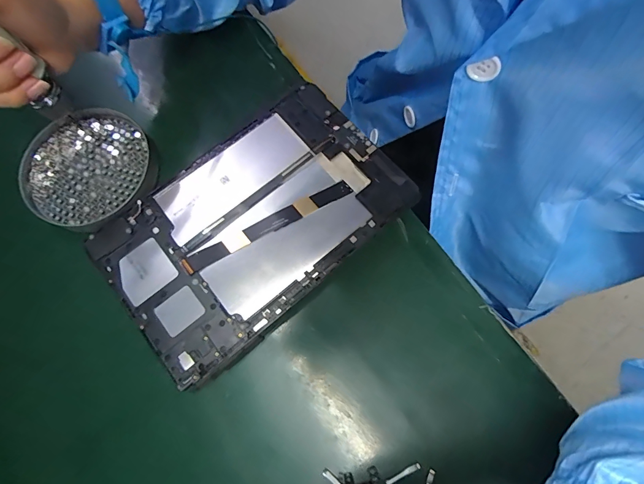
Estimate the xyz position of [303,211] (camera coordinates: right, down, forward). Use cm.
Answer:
(-1.5, -2.5, 30.3)

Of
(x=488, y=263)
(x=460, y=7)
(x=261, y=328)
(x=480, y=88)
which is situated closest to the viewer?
(x=460, y=7)

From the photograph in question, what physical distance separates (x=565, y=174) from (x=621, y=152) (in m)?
0.03

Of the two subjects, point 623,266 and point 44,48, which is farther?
point 623,266

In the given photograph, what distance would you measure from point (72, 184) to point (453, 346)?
364 millimetres

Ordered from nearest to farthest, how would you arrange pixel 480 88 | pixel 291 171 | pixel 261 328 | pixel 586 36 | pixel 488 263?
pixel 586 36, pixel 480 88, pixel 261 328, pixel 291 171, pixel 488 263

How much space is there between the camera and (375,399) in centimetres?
29.2

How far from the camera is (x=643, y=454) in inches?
7.60

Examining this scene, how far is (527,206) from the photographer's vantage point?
24.4 cm

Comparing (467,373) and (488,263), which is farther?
(488,263)

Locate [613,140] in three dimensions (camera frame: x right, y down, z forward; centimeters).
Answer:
(14.4, -5.0, 18.0)

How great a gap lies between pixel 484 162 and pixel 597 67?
101 mm

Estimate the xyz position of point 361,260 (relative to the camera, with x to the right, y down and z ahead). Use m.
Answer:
(0.035, 0.016, 0.321)

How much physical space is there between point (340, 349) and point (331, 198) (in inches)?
4.98

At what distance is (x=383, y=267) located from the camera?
1.054 feet

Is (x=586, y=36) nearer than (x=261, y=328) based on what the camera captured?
Yes

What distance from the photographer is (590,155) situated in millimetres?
191

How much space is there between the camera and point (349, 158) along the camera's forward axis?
1.035 feet

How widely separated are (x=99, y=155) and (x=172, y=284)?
0.499 ft

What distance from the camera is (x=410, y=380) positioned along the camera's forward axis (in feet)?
0.97

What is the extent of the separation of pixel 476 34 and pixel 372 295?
0.663 feet

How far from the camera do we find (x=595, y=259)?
0.949 feet

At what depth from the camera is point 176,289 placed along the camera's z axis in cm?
28.8
